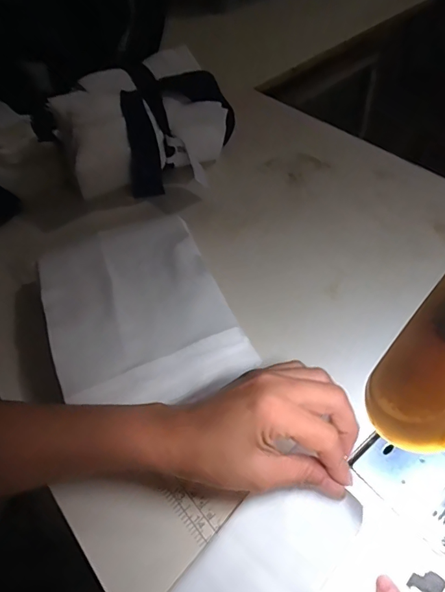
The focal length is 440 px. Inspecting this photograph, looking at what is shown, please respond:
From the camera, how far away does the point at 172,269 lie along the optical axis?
1.372 ft

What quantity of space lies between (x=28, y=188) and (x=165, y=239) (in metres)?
0.24

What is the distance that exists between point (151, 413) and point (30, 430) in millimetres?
82

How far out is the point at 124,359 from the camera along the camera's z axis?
35.5 cm

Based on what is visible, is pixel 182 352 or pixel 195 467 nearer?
pixel 195 467

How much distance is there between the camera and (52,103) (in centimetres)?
50.7

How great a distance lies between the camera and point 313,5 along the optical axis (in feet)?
3.71

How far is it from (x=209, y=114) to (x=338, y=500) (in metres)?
0.45

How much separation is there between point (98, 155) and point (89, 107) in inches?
2.06

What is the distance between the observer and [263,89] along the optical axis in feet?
2.68

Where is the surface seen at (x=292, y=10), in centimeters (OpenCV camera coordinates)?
(17.7, -71.9, 110.8)

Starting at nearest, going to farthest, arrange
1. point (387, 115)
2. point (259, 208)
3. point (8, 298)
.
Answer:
1. point (8, 298)
2. point (259, 208)
3. point (387, 115)

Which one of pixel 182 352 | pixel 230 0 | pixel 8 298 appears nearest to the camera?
pixel 182 352

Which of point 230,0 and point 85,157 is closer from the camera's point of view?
point 85,157

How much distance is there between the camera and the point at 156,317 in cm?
38.3

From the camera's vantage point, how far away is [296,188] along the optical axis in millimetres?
562

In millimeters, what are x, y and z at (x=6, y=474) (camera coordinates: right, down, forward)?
(-145, 120, 296)

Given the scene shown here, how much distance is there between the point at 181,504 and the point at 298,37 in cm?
110.2

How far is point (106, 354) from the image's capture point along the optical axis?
36.1 cm

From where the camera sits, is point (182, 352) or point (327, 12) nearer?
point (182, 352)

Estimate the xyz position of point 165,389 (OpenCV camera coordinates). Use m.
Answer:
(-0.047, 0.077, 0.364)

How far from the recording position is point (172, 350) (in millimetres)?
359

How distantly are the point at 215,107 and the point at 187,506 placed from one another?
454 millimetres
